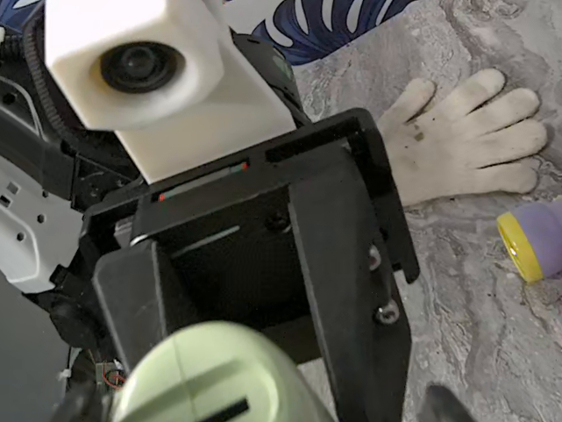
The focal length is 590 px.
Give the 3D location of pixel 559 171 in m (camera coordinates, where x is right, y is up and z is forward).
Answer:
(0.221, 0.033, 0.477)

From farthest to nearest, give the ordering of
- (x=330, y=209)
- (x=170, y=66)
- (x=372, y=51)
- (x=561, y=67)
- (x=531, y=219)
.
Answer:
(x=372, y=51), (x=561, y=67), (x=531, y=219), (x=330, y=209), (x=170, y=66)

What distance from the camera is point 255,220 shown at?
17.9 cm

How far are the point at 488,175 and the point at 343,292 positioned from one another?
1.258ft

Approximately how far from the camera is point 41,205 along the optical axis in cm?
43.4

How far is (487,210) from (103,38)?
1.377 ft

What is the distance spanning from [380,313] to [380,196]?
45mm

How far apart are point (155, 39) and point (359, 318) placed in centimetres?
7.9

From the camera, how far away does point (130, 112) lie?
0.147 metres

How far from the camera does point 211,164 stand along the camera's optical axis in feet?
0.626

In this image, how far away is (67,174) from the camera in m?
0.316

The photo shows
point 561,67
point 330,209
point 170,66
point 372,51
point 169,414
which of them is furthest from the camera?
point 372,51

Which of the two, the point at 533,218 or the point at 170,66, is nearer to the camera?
the point at 170,66

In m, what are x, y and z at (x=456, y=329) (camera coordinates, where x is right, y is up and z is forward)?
(0.126, -0.074, 0.452)

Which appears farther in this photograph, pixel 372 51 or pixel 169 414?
pixel 372 51

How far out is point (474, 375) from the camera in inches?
16.94

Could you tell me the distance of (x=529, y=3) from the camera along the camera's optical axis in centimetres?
59.1

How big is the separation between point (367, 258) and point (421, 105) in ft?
1.470

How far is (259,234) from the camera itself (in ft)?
0.593

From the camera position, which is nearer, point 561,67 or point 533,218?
point 533,218

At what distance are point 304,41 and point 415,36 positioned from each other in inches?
6.75

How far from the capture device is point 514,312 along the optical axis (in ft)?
1.441

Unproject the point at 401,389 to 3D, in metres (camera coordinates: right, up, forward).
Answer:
(0.029, -0.039, 0.155)
